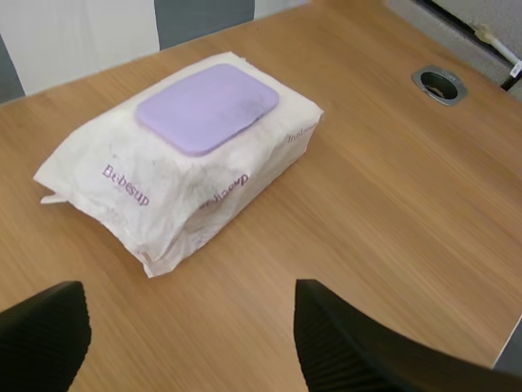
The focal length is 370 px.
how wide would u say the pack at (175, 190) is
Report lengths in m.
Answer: It measures about 0.122 meters.
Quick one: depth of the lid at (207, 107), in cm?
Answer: Around 27.7 centimeters.
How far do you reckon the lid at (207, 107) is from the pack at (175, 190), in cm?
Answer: 7.4 centimeters or so.
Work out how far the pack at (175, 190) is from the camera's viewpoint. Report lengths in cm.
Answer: 25.0 centimeters, roughly.
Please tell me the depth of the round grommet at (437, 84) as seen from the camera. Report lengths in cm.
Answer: Depth: 50.7 centimeters.
